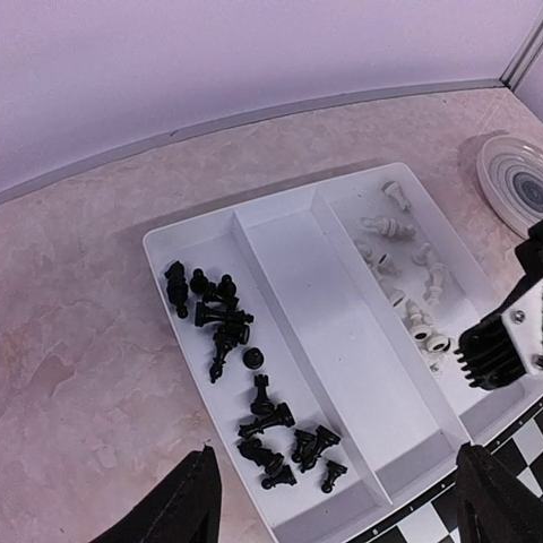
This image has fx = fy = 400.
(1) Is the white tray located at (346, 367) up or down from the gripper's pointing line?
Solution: down
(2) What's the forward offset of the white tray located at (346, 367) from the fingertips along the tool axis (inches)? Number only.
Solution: 7.4
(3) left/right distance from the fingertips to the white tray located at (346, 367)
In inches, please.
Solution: right by 0.5
